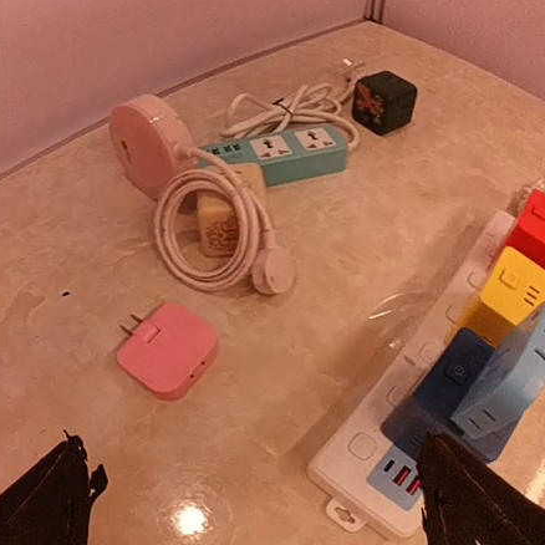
### How far to the left or right of where the gripper is pointing is the teal power strip, in cm? Count left as positive.
-5.3

### What's the spacing between the jaw tips and the plug at (169,349), in cm?
21.8

### How far is the beige socket block at (217,220) laterally from where the fingertips are, in cm? Use signs: + is left.
+2.4

